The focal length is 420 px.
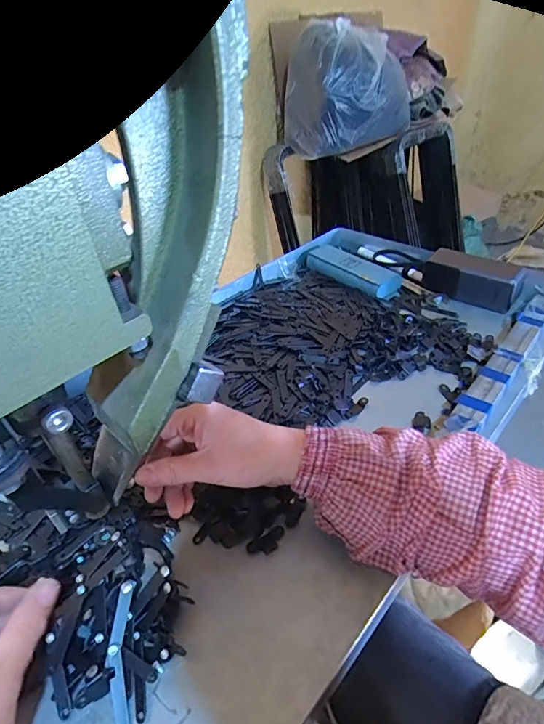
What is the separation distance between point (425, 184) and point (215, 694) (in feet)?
5.788

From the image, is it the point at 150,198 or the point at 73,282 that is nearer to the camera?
the point at 73,282

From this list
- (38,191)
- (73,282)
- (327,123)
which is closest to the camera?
(38,191)

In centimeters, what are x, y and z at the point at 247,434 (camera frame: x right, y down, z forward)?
(-1.9, 5.5, 32.4)

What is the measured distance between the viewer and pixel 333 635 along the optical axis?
0.301 metres

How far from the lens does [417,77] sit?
1.356m

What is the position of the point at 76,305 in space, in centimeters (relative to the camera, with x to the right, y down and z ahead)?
(-7.9, -2.3, 17.3)

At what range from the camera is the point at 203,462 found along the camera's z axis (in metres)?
0.321

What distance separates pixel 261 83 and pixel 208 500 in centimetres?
139.3

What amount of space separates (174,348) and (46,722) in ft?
0.867

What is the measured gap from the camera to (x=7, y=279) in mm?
151

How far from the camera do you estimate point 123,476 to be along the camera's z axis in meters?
0.263

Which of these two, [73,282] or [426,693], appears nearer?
[73,282]

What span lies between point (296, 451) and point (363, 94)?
3.864 feet

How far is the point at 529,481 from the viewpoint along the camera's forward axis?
31.2 cm

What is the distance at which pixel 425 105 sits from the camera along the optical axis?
4.475 feet

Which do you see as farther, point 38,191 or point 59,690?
point 59,690

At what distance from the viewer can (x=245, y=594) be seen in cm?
32.9

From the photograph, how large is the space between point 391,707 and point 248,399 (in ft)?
1.112

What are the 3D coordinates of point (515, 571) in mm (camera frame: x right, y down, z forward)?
(172, 148, 298)

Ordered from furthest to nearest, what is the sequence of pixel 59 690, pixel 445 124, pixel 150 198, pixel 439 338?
1. pixel 445 124
2. pixel 439 338
3. pixel 59 690
4. pixel 150 198

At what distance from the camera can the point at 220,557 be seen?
1.164 ft

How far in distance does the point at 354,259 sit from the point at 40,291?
588mm
